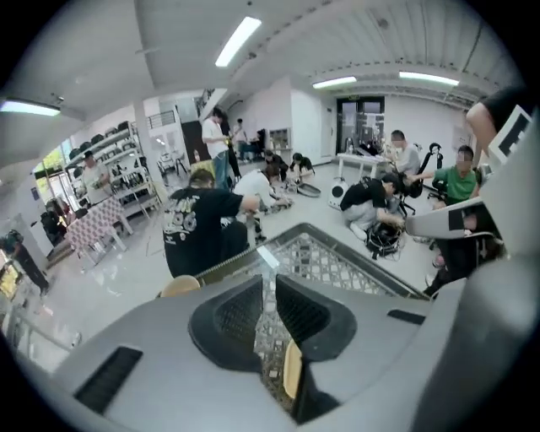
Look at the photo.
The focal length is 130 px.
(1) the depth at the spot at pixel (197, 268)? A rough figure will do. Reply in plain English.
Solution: The spot at pixel (197, 268) appears at a camera distance of 2 feet.
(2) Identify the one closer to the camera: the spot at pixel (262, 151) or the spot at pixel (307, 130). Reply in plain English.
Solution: Between the spot at pixel (262, 151) and the spot at pixel (307, 130), the lens is nearest to the spot at pixel (307, 130).
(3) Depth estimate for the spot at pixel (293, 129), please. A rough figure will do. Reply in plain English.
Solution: Measured from the camera, the spot at pixel (293, 129) is 10 feet away.
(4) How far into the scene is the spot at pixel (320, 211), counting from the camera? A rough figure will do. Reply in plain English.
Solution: The distance from the camera to the spot at pixel (320, 211) comes out to 6 feet.
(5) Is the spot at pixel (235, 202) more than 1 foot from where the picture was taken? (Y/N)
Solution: Y
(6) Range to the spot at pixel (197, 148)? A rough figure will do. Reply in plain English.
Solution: The camera sees the spot at pixel (197, 148) at a depth of 13 feet.
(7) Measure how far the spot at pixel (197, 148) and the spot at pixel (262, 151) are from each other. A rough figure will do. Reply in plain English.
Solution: The actual distance between the spot at pixel (197, 148) and the spot at pixel (262, 151) is close to 8 feet.
